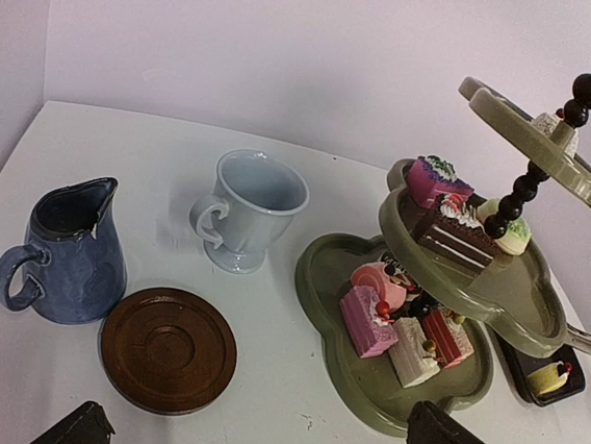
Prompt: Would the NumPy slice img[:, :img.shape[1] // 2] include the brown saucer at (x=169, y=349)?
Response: yes

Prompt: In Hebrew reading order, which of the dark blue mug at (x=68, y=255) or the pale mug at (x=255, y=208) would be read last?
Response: the dark blue mug

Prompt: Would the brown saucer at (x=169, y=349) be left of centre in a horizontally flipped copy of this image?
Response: no

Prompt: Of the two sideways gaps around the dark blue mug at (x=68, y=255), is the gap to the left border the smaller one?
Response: yes

